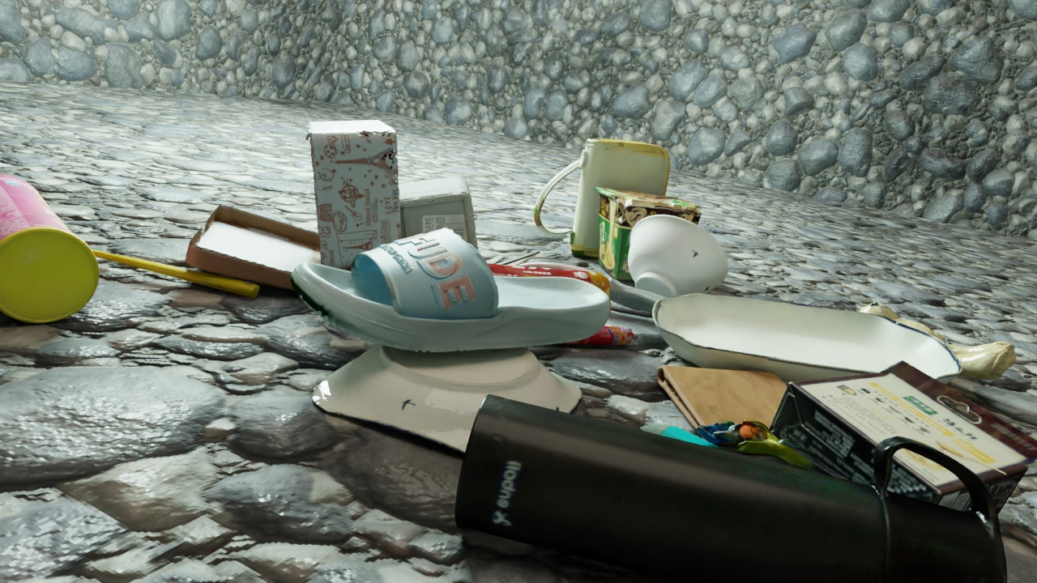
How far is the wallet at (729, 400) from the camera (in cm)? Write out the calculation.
Edge pixels: (656, 378), (786, 388)
True size parallel to the image plane ≈ 9.9 cm
Size in pixels = √((786 - 656)² + (388 - 378)²) = 130 px
Focal length ≈ 740 px
Depth = focal length · true size / size in pixels = 740 · 9.9 / 130 = 56.4 cm
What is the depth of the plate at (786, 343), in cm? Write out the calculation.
Edge pixels: (655, 323), (960, 364)
True size parallel to the image plane ≈ 28.4 cm
Size in pixels = √((960 - 655)² + (364 - 323)²) = 308 px
Depth = focal length · true size / size in pixels = 740 · 28.4 / 308 = 68.2 cm
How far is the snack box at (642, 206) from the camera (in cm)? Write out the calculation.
Edge pixels: (598, 219), (700, 219)
True size parallel to the image plane ≈ 13.0 cm
Size in pixels = 700 - 598 = 102 px
Depth = focal length · true size / size in pixels = 740 · 13.0 / 102 = 94.3 cm
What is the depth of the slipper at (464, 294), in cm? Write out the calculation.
Edge pixels: (297, 290), (603, 292)
True size parallel to the image plane ≈ 22.5 cm
Size in pixels = √((603 - 297)² + (292 - 290)²) = 306 px
Depth = focal length · true size / size in pixels = 740 · 22.5 / 306 = 54.4 cm
